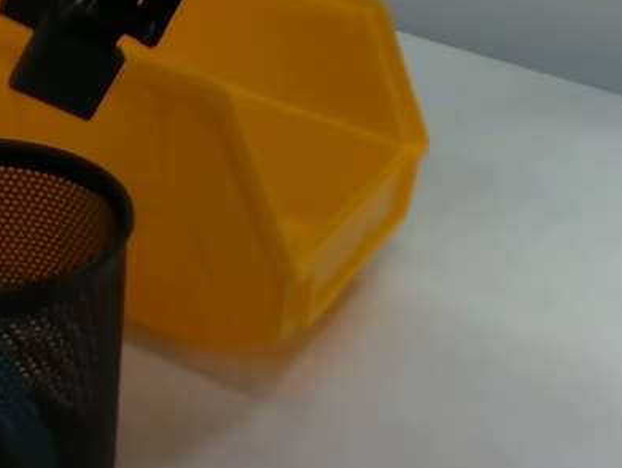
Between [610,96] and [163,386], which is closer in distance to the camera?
[163,386]

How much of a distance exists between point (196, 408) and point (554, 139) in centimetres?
35.8

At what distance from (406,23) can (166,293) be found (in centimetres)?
51.6

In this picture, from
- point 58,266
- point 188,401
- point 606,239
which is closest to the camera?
point 58,266

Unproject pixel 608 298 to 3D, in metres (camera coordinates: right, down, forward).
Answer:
(0.144, 0.031, 0.466)

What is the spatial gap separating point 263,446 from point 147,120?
122mm

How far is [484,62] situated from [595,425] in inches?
16.35

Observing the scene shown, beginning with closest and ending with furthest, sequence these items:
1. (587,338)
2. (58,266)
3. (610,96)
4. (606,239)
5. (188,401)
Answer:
(58,266)
(188,401)
(587,338)
(606,239)
(610,96)

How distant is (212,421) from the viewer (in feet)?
1.167

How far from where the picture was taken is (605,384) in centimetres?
40.7

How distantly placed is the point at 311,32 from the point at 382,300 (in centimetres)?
12.6

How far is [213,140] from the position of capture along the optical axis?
32.5 cm

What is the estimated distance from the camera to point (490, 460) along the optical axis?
1.172ft

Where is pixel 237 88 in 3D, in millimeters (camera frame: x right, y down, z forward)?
(-35, -70, 463)

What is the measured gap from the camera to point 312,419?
0.364 metres

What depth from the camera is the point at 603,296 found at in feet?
1.532

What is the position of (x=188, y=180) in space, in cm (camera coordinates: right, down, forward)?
(-4.2, -1.9, 34.0)

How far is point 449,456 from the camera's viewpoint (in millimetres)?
356

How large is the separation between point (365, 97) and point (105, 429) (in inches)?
8.17

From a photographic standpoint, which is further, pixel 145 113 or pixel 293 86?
pixel 293 86

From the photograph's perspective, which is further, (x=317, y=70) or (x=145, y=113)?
(x=317, y=70)

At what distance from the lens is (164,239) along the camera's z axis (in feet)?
1.179

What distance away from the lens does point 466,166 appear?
57.3cm
